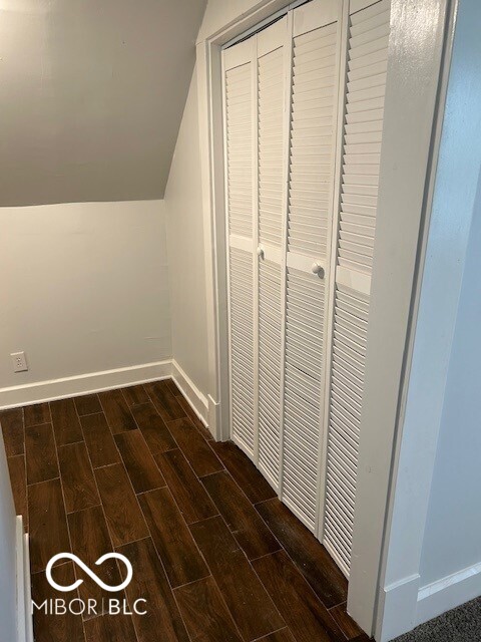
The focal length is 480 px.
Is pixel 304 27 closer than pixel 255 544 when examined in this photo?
Yes

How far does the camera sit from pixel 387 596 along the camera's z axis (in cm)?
133

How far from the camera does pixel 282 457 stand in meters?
1.91

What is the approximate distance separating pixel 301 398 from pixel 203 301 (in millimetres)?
829

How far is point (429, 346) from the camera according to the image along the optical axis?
3.64ft

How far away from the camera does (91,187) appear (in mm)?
2533

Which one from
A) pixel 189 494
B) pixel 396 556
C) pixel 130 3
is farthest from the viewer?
pixel 189 494

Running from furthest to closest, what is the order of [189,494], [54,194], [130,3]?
[54,194] > [189,494] > [130,3]

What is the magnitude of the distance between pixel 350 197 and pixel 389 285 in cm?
33

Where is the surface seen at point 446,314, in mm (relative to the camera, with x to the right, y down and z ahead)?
(469, -15, 1099)

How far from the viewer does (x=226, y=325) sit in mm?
2229

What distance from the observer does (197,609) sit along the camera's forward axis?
1.51m

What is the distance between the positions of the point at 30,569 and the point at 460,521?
1.40 meters

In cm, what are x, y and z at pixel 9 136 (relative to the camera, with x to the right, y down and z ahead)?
(-101, -80, 210)

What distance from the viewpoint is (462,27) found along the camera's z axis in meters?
0.90

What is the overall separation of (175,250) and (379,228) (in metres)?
1.73

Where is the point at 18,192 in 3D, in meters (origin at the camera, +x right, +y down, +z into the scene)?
(-1.11, -0.64, 2.41)

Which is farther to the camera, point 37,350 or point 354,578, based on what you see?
point 37,350

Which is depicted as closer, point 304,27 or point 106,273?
point 304,27

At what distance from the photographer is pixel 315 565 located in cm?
166

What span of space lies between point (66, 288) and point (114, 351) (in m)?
0.47

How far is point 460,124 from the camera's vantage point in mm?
953

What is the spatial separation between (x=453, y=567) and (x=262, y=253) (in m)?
1.21
